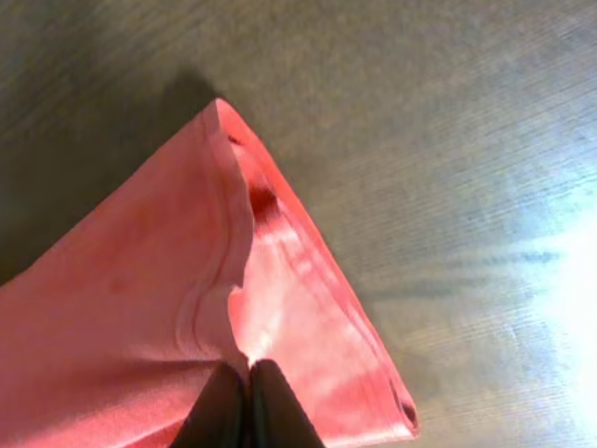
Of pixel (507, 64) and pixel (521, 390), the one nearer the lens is pixel (507, 64).
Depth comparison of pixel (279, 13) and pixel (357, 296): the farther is pixel (357, 296).
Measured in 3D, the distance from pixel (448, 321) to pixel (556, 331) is 50 mm.
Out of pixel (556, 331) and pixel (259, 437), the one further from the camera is pixel (556, 331).
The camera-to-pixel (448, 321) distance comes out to 243 mm.
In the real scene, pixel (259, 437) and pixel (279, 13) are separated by 180 mm, point to point.
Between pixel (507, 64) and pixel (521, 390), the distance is 169 mm.
